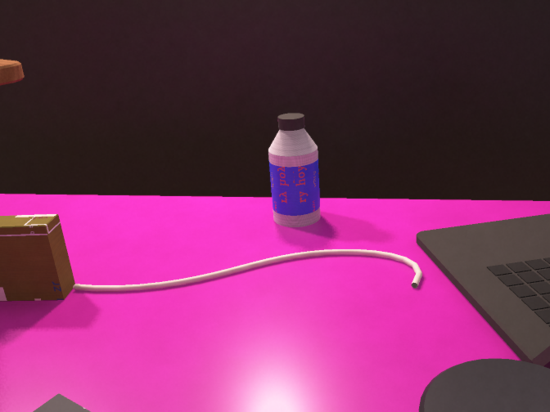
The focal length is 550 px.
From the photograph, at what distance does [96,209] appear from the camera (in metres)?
0.745

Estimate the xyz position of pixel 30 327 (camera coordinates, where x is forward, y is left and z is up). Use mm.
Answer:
(495, 218, -108)

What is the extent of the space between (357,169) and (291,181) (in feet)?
1.215

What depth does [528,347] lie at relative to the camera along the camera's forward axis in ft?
1.318

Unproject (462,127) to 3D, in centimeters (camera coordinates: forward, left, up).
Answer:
(90.7, -31.0, 13.0)

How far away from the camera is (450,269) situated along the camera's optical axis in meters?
0.513

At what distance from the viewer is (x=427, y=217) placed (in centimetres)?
64.9

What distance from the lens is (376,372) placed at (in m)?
0.407

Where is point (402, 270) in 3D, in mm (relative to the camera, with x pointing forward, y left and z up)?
(539, -125, -64)

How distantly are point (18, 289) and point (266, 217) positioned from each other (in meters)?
0.287

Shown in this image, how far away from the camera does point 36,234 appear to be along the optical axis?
507 mm

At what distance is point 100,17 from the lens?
960 millimetres

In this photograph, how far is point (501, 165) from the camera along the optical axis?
0.919 meters

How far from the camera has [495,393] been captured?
22.9cm

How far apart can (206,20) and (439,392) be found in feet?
2.674
